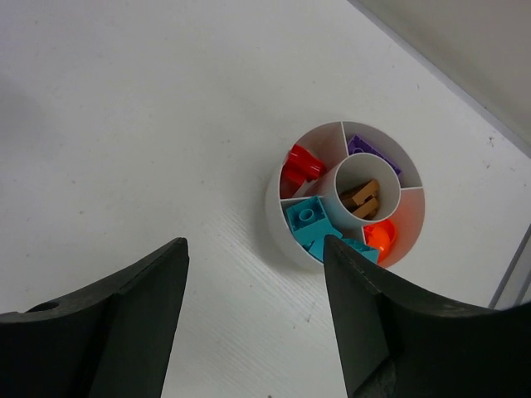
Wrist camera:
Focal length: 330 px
Q: Which side of the jaws is the round white dish at pixel (281, 222) on in the picture, left or right?
A. left
B. right
A: B. right
Q: For a robot that picked up the orange brick at pixel (381, 237), which way would it carry it to reach the round white dish at pixel (281, 222), left or right in the frame?
A. left
B. right
A: A. left
